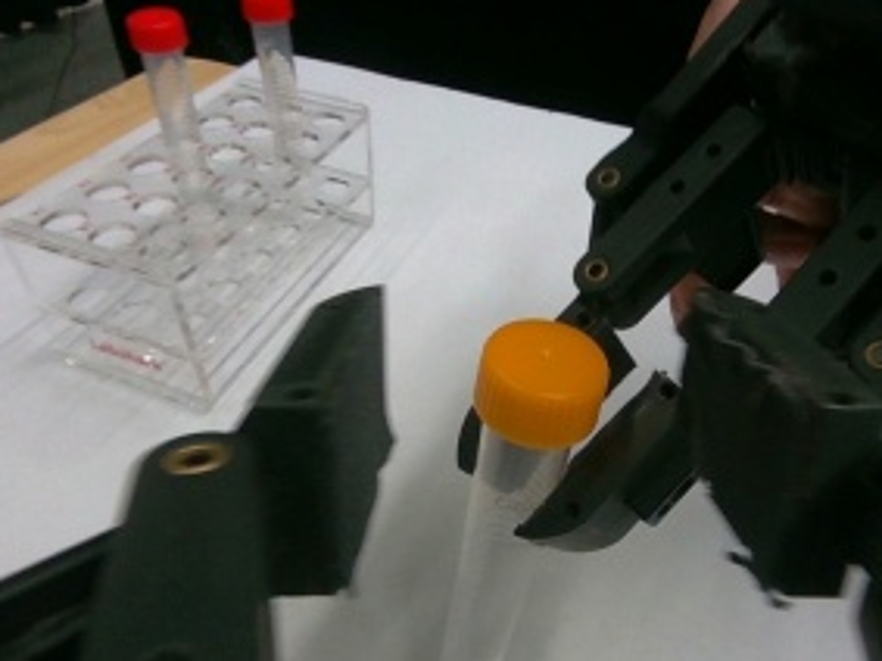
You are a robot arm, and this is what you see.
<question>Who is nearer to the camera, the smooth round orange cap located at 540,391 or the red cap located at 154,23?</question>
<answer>the smooth round orange cap</answer>
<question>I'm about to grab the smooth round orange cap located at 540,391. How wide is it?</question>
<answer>around 2 centimetres</answer>
